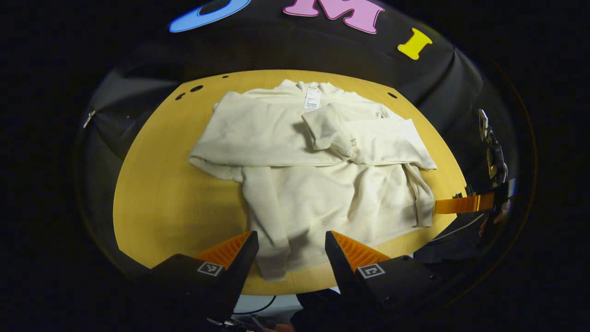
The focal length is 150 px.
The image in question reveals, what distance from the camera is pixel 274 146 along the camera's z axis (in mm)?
249

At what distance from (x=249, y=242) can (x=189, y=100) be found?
1.747 ft

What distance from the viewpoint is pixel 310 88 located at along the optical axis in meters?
0.39

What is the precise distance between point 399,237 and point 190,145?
447 mm

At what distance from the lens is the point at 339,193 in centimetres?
20.9

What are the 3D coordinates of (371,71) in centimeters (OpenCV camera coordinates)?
(37.2, -53.6, 48.2)

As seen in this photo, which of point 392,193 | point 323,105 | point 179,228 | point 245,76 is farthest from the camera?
point 245,76

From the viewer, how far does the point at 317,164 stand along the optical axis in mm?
235

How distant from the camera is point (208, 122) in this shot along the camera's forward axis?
246 millimetres

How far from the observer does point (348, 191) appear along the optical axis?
0.21 metres

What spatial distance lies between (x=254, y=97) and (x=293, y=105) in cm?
10.8

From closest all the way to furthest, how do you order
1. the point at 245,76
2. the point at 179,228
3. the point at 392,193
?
1. the point at 179,228
2. the point at 392,193
3. the point at 245,76

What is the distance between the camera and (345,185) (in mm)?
219

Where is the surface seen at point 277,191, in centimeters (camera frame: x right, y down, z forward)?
(-2.4, 3.4, 20.2)

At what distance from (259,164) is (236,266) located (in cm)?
17.1

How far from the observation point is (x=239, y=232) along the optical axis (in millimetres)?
175

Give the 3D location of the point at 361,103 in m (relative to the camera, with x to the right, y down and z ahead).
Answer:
(0.202, -0.224, 0.371)

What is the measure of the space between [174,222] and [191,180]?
0.09 metres

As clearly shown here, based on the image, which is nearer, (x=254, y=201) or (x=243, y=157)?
(x=254, y=201)

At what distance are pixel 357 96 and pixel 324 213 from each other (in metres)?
0.43

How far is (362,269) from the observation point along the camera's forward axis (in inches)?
2.40

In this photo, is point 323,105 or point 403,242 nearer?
point 403,242

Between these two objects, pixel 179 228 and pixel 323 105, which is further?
pixel 323 105
